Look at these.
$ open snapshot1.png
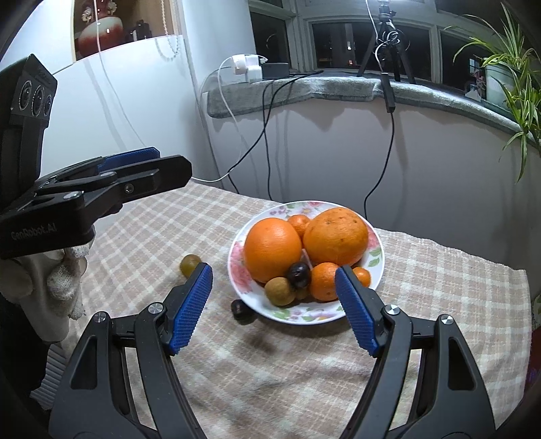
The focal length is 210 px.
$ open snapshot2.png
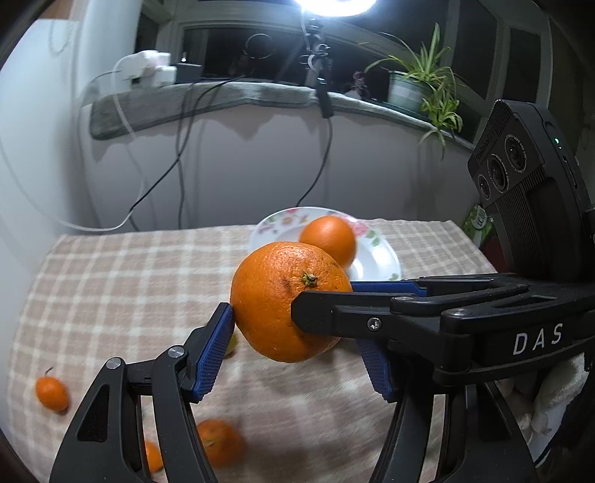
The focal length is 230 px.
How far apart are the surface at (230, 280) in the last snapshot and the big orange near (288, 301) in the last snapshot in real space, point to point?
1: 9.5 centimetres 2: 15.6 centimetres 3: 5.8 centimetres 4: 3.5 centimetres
2
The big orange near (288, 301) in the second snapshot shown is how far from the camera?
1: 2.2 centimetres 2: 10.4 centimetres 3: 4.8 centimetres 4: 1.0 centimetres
2
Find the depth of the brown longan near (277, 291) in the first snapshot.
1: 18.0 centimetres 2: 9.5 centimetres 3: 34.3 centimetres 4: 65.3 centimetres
1
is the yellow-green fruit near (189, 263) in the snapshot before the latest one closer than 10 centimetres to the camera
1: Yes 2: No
2
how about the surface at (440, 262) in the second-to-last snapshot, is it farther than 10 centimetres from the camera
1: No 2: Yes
2
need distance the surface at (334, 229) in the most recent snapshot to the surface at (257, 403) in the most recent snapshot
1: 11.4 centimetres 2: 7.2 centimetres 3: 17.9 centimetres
3
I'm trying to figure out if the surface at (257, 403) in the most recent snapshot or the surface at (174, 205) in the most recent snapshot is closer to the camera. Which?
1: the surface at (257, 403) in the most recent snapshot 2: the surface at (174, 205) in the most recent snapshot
1
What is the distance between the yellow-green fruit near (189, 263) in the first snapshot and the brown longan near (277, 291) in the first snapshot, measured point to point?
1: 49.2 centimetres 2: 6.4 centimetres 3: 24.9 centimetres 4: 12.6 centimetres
4
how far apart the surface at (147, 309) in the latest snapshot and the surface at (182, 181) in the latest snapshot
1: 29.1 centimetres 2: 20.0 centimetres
1
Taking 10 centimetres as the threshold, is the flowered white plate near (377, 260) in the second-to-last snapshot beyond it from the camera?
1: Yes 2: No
1
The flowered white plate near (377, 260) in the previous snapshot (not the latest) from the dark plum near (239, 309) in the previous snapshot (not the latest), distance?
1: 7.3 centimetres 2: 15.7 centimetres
2
